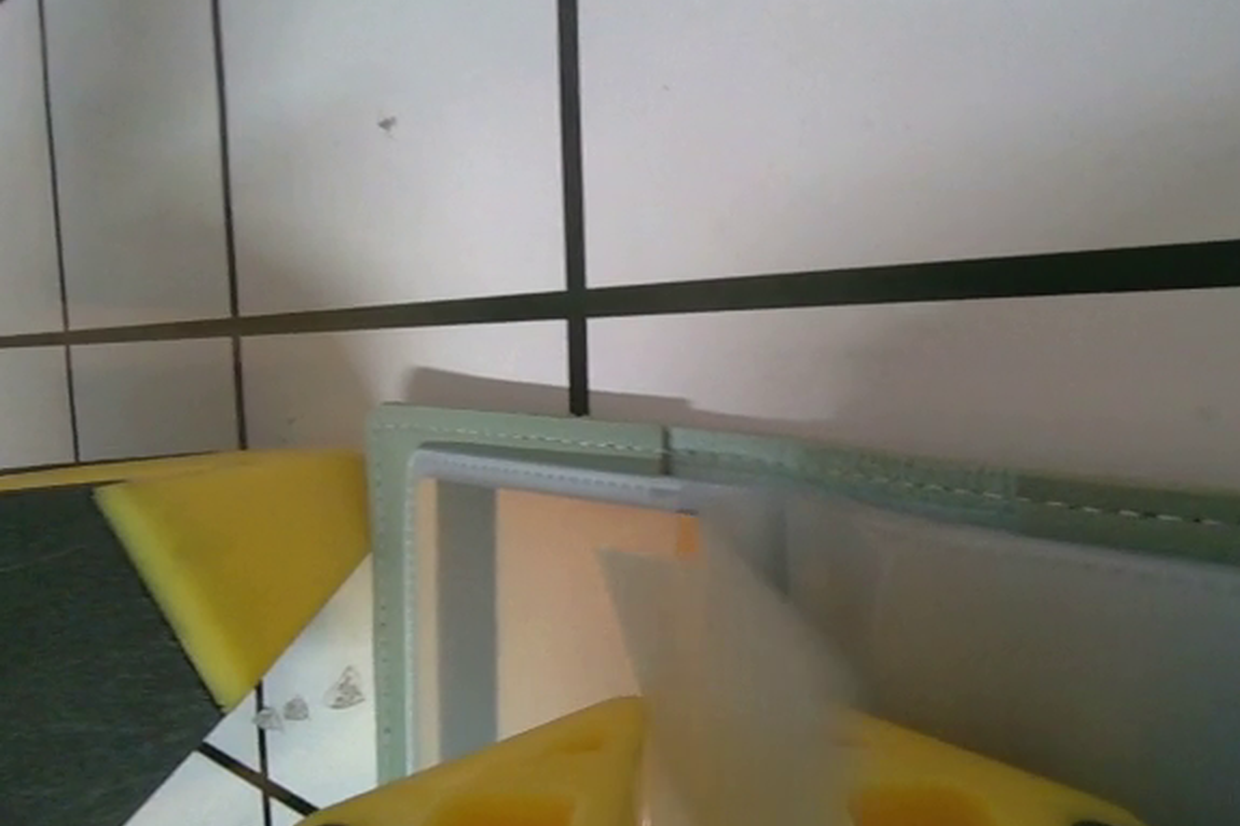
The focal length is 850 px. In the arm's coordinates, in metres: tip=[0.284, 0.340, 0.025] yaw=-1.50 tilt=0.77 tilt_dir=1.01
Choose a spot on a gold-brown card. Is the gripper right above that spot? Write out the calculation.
Gold-brown card: at (568, 609)
Where the gripper would land: (752, 713)
Gap right in the image: about -0.030 m
Gap up in the image: about 0.008 m
Image right, in the arm's axes = (cos(yaw), sin(yaw)) = (cos(-1.50), sin(-1.50)) = (0.071, -0.997)
Image up, in the arm's axes = (-sin(yaw), cos(yaw)) = (0.997, 0.071)
Move = gap right * image right + gap up * image up = -0.030 * (0.071, -0.997) + 0.008 * (0.997, 0.071) = (0.006, 0.030) m
Goal = tip + move = (0.284, 0.340) + (0.006, 0.030) = (0.290, 0.370) m
Length of the move = sqrt(0.006^2 + 0.030^2) = 0.031 m
Lined up (within 0.02 m)? 0.031 >= 0.02, so no
